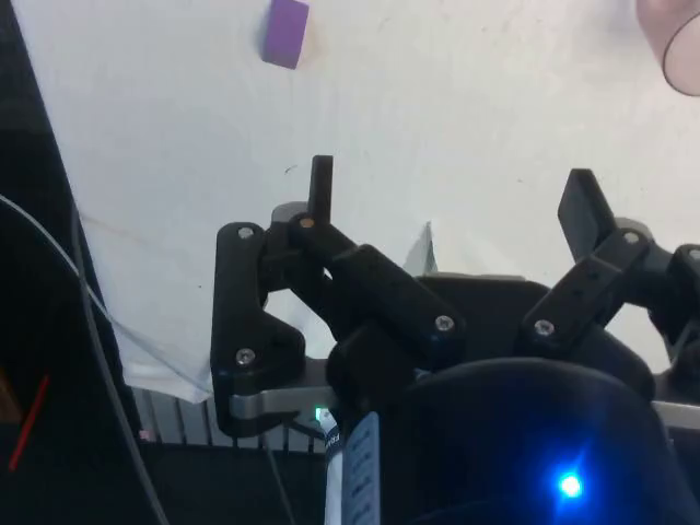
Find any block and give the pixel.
287,31
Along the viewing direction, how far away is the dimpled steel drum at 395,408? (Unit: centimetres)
Not in view.
